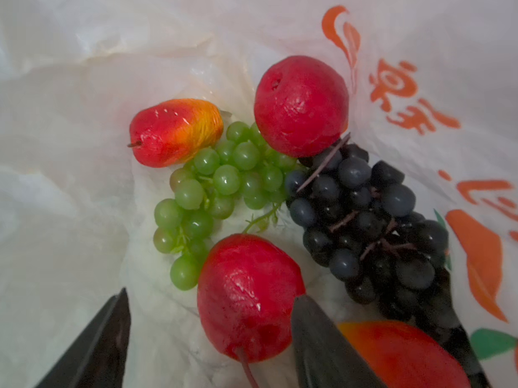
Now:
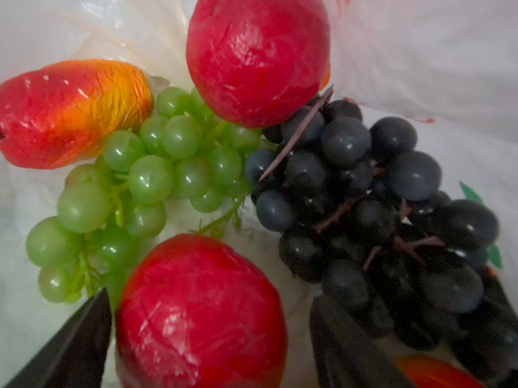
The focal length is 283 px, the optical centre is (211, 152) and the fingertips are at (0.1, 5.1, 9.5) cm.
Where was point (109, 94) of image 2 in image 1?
[199, 122]
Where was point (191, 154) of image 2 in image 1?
[251, 168]
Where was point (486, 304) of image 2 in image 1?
[435, 286]
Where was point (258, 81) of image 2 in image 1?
[302, 131]
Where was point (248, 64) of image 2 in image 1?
[296, 121]
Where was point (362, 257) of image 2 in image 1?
[359, 251]
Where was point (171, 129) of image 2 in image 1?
[240, 150]
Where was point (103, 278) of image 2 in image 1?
[192, 241]
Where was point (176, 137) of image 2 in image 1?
[243, 156]
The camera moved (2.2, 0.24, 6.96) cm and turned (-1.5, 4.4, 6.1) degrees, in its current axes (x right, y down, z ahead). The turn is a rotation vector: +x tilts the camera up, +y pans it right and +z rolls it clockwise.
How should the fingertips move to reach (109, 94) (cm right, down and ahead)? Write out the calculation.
Match in image 1: (199, 122)
Lens distortion: small
Corrected for the turn = (199, 122) rotated by (1.5, -4.4, -6.1) degrees = (174, 117)
Parallax in x = 174 - 109 = 65 px
Pixels from centre = 174 - 211 = -37 px
Depth = (focal length × move right - pixels from centre × move ahead) / parallax = (283 × 2.2 - (-37) × 6.96) / 65 = (622.6 - (-257.52)) / 65 = 880.12 / 65 = 13.5 cm
Right of the camera ≈ -4.9 cm
Down from the camera ≈ -2.6 cm
Offset = (right, down, depth) - fingertips = (-4.9, -2.6, 13.5) - (0.1, 5.1, 9.5) = (-5.0, -7.7, 4.0) cm
Is that point where the fingertips would close? no
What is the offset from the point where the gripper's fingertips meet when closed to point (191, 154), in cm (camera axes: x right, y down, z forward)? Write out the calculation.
Match in image 1: (251, 168)
Lens distortion: small
Corrected for the turn = (251, 168) rotated by (1.5, -4.4, -6.1) degrees = (230, 157)
Parallax in x = 230 - 191 = 39 px
Pixels from centre = 230 - 211 = 19 px
Depth = (focal length × move right - pixels from centre × move ahead) / parallax = (283 × 2.2 - 19 × 6.96) / 39 = (622.6 - 132.24) / 39 = 490.36 / 39 = 12.6 cm
Right of the camera = (x - centre x) × depth / focal length = (191 - 211) × 12.6 / 283 = -0.9 cm
Down from the camera = (y - centre y) × depth / focal length = (154 - 152) × 12.6 / 283 = 0.1 cm
Offset = (right, down, depth) - fingertips = (-0.9, 0.1, 12.6) - (0.1, 5.1, 9.5) = (-1.0, -5.0, 3.1) cm
Is that point where the fingertips would close? no
